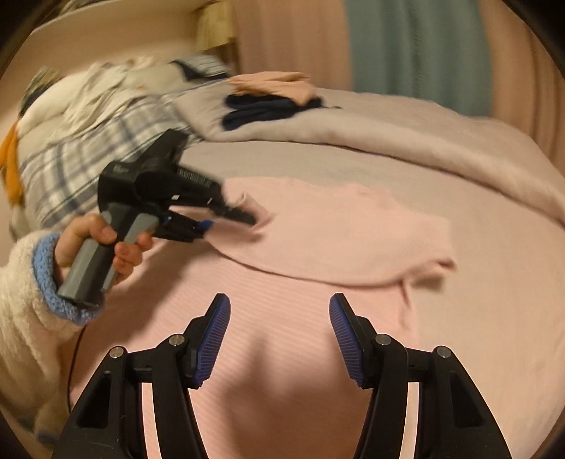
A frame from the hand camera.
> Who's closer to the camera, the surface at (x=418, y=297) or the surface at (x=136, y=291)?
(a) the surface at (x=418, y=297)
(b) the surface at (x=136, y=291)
(a) the surface at (x=418, y=297)
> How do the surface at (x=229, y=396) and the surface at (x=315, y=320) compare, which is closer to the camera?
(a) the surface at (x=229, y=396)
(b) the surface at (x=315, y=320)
(a) the surface at (x=229, y=396)
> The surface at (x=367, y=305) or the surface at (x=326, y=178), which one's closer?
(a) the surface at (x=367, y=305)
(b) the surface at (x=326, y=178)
(a) the surface at (x=367, y=305)
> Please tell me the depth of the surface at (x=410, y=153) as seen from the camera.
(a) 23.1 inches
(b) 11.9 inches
(b) 11.9 inches
